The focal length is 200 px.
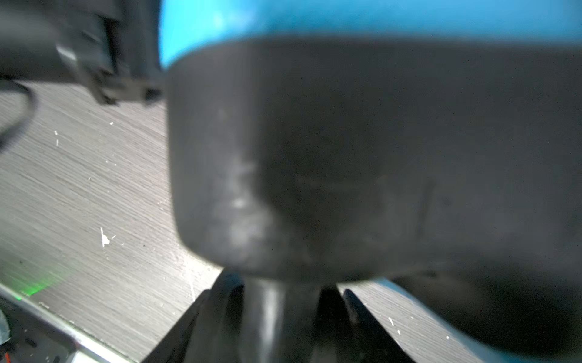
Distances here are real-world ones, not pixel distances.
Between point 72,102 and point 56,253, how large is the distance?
0.17 m

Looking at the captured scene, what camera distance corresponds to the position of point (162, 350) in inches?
2.39

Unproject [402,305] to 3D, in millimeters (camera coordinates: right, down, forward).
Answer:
(132, 124, 219)

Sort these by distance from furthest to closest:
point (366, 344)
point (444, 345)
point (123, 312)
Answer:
1. point (123, 312)
2. point (444, 345)
3. point (366, 344)

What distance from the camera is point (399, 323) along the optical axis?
220mm

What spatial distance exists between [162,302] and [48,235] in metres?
0.16

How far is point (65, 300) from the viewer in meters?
0.25

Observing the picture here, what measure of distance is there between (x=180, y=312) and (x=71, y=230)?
0.530 ft

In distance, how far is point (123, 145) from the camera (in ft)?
0.79

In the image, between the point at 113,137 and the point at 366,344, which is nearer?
the point at 366,344

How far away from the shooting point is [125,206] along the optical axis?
241 mm

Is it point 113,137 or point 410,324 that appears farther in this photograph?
point 113,137

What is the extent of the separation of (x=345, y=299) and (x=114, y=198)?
0.28 metres

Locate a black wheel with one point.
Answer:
(276, 316)

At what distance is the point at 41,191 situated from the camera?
248 mm

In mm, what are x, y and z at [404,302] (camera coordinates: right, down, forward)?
(134, 122, 219)

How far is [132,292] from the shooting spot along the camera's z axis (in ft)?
0.79

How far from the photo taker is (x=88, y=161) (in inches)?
9.61
